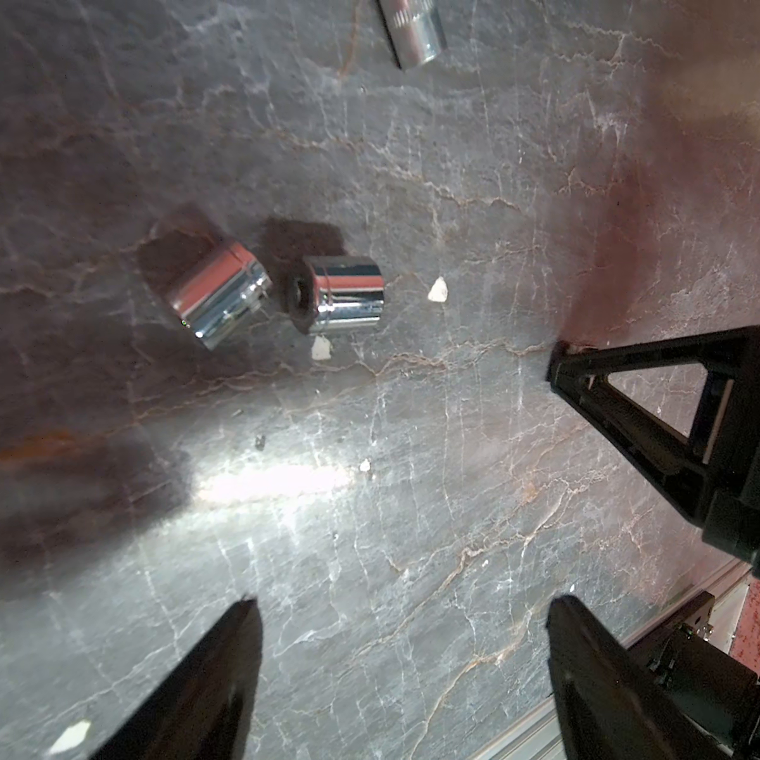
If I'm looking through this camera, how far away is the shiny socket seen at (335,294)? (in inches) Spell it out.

Four inches

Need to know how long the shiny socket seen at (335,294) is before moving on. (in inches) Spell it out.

One inch

